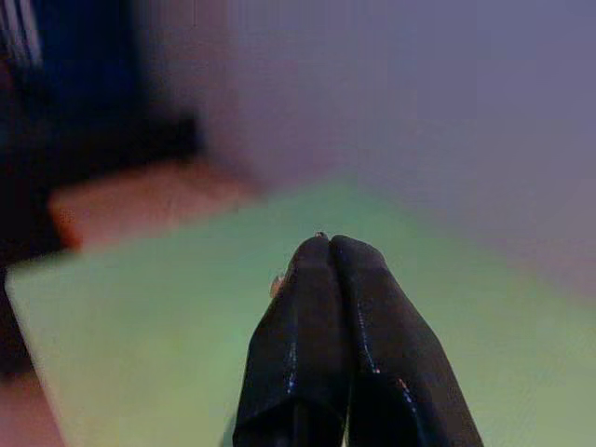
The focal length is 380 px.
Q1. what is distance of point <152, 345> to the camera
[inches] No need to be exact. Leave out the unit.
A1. 12

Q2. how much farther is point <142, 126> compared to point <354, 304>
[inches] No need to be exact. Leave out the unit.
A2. 27

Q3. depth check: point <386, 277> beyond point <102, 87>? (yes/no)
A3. No

